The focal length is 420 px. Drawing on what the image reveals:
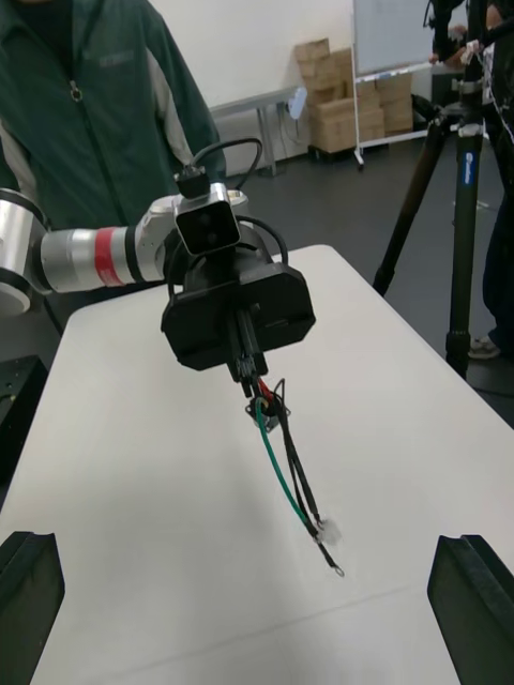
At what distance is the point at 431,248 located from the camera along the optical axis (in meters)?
2.49

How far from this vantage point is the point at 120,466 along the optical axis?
2.086 ft

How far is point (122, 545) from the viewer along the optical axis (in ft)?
1.72

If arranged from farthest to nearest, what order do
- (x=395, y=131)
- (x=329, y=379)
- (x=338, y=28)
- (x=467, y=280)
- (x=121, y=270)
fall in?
(x=395, y=131) → (x=338, y=28) → (x=467, y=280) → (x=329, y=379) → (x=121, y=270)

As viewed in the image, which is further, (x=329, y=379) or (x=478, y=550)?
(x=329, y=379)

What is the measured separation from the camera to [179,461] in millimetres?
618

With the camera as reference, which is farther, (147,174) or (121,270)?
(147,174)

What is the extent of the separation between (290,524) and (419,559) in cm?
14.4

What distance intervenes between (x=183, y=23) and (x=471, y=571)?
471.8cm

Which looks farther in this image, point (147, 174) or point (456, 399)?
point (147, 174)

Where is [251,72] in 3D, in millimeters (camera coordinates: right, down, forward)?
(1, -2656, 4073)

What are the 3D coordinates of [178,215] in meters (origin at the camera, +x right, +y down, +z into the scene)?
(-0.049, -0.087, 0.286)

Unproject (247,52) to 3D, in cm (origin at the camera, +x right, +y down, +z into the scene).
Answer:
(-3.0, -278.4, 398.2)

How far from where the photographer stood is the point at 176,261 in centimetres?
39.4

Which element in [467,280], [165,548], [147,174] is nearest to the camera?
[165,548]

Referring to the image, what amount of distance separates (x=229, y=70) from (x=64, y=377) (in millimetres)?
4154

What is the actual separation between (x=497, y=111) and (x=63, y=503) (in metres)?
1.00

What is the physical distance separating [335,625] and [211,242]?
380 millimetres

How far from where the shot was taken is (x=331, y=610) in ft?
1.37

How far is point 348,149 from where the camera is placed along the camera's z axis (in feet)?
14.70

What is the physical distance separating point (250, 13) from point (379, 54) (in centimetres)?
124.7

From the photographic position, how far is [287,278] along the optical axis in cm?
31.0

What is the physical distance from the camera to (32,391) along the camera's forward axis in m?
1.97
